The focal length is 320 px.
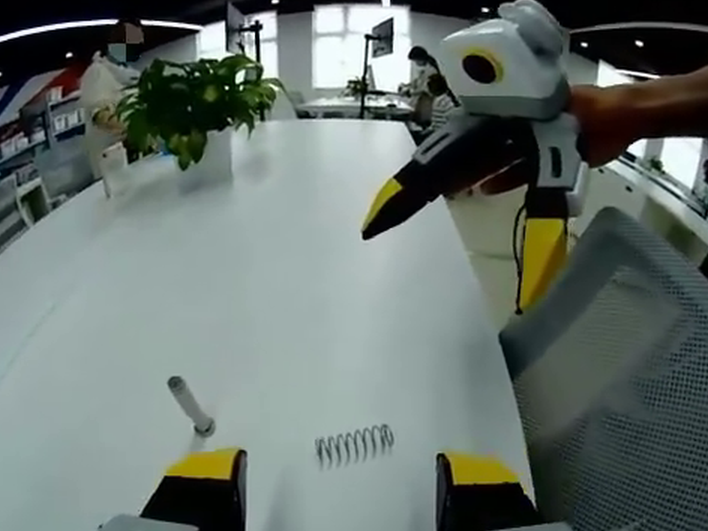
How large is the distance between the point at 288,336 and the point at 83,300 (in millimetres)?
313

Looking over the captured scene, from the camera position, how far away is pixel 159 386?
219 mm

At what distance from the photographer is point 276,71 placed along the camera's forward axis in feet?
15.53

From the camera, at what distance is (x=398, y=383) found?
0.774 ft

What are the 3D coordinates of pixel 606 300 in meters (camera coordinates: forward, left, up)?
(0.200, -0.210, -0.020)

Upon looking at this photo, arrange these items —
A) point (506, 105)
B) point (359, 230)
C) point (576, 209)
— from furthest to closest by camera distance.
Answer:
point (359, 230), point (506, 105), point (576, 209)

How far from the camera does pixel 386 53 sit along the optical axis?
89.43 inches

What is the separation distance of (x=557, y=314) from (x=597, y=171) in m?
2.60

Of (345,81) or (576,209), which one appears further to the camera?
(345,81)

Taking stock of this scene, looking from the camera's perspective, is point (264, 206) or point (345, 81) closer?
point (264, 206)

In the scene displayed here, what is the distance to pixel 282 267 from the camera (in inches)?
14.64

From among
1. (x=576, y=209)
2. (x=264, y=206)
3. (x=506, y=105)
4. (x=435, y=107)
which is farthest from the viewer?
(x=435, y=107)

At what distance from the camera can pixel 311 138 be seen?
3.660 ft

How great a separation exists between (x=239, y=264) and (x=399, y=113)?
115.41 inches

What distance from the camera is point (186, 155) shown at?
581 mm

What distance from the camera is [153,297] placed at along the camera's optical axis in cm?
32.0

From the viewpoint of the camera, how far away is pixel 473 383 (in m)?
0.23

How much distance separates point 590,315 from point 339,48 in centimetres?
570.7

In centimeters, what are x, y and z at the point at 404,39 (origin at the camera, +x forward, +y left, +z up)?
(407.4, -80.2, 364.8)

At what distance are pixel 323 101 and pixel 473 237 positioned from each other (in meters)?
2.72

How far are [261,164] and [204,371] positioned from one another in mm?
681

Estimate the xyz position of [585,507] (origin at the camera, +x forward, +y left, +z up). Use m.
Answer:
(0.144, -0.192, -0.184)

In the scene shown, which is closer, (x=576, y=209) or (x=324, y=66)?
(x=576, y=209)
